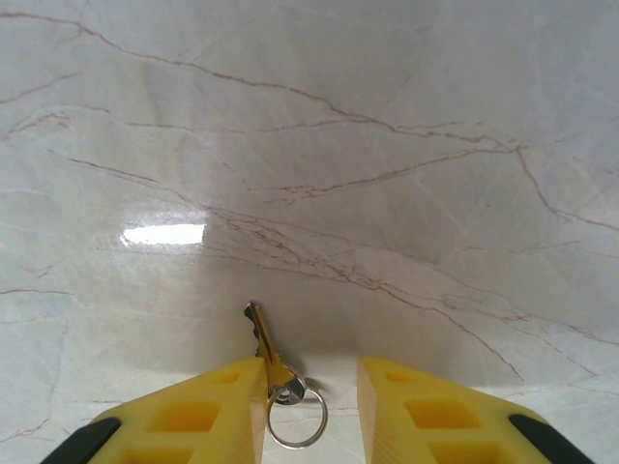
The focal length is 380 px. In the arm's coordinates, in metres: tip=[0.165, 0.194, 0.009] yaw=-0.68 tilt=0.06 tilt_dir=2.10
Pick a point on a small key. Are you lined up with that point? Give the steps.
Small key: at (280, 376)
Where the gripper would land: (311, 370)
Gap right in the picture ≈ -0.008 m
Gap up in the picture ≈ 0.002 m
Picture right, in the arm's axes = (cos(yaw), sin(yaw)) = (cos(-0.68), sin(-0.68)) = (0.778, -0.629)
Picture up, in the arm's axes = (-sin(yaw), cos(yaw)) = (0.629, 0.778)
Move = gap right × picture right + gap up × picture up = -0.008 × (0.778, -0.629) + 0.002 × (0.629, 0.778) = (-0.005, 0.007) m
New position = tip + move = (0.165, 0.194) + (-0.005, 0.007) = (0.160, 0.201) m
Length of the move = √((-0.005)² + 0.007²) = 0.009 m
Lined up (within 0.02 m)? 0.009 < 0.02, so yes
